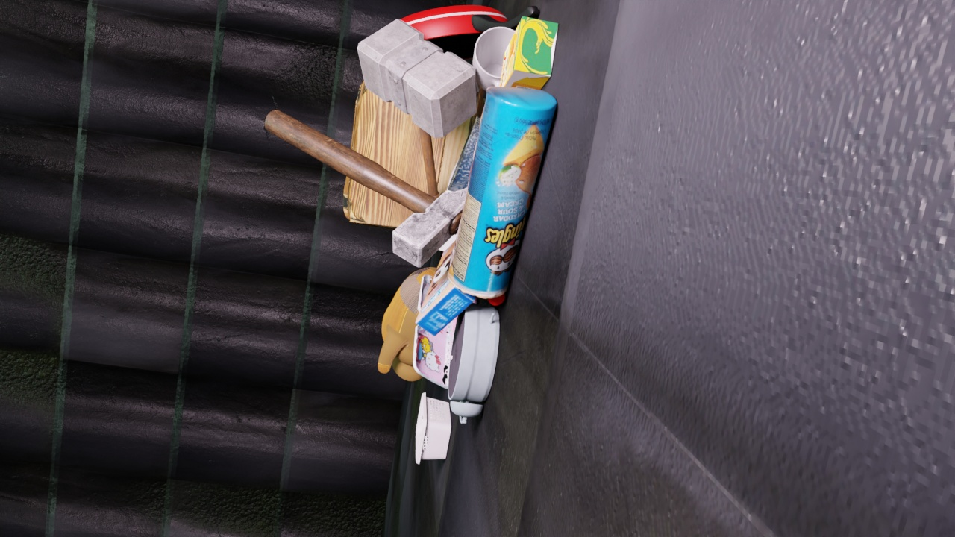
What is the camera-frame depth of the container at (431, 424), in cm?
118.2
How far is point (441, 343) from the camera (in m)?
1.002
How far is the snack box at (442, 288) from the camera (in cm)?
87.4
